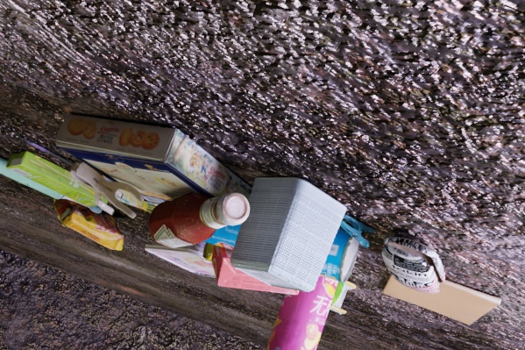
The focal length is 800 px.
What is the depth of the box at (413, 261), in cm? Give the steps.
Edges: (384, 264), (443, 264)
Physical span across the line of sight ≈ 7.3 cm
Apparent span = 443 − 384 = 59 px
Depth = focal length × physical span ÷ apparent span = 800 × 7.3 ÷ 59 = 99.0 cm
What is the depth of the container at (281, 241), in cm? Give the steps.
Edges: (307, 181), (265, 283)
Physical span across the line of sight ≈ 12.9 cm
Apparent span = √((307 − 265)² + (283 − 181)²) = 110 px
Depth = focal length × physical span ÷ apparent span = 800 × 12.9 ÷ 110 = 93.8 cm
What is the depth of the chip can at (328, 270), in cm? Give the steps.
Edges: (218, 229), (356, 258)
Physical span across the line of sight ≈ 18.6 cm
Apparent span = √((356 − 218)² + (258 − 229)²) = 141 px
Depth = focal length × physical span ÷ apparent span = 800 × 18.6 ÷ 141 = 105.5 cm
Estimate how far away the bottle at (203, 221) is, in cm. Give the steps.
Edges: (149, 233), (248, 200)
Physical span across the line of sight ≈ 11.9 cm
Apparent span = √((248 − 149)² + (233 − 200)²) = 104 px
Depth = focal length × physical span ÷ apparent span = 800 × 11.9 ÷ 104 = 91.5 cm
